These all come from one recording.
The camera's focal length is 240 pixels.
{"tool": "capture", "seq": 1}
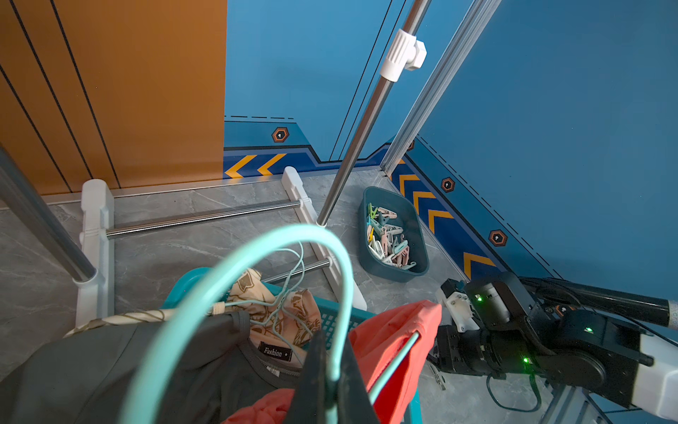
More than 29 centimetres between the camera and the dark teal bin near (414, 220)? Yes.
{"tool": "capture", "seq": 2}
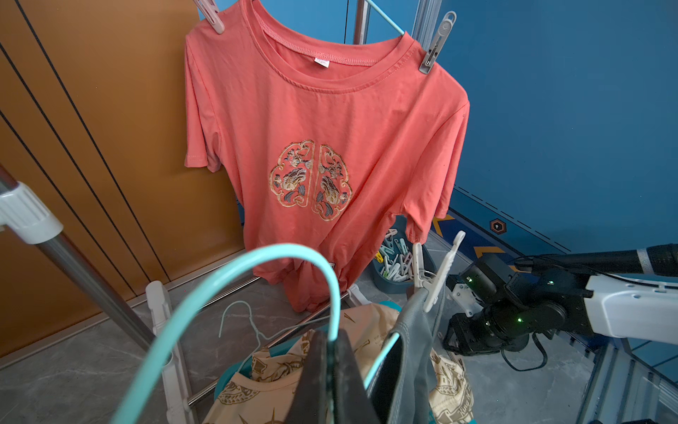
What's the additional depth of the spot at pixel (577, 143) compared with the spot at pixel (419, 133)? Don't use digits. Nineteen centimetres.
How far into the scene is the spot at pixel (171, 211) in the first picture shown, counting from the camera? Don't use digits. Forty-nine centimetres.
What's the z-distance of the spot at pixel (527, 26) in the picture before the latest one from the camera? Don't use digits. Fifty-three centimetres.
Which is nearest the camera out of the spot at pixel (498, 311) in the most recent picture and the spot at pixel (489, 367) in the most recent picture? The spot at pixel (498, 311) in the most recent picture.
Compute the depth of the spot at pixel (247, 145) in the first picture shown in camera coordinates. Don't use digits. Fifty-nine centimetres.
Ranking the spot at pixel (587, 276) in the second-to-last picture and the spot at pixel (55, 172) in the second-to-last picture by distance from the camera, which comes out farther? The spot at pixel (587, 276) in the second-to-last picture.
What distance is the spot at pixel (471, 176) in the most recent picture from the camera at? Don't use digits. Seventy-one centimetres.
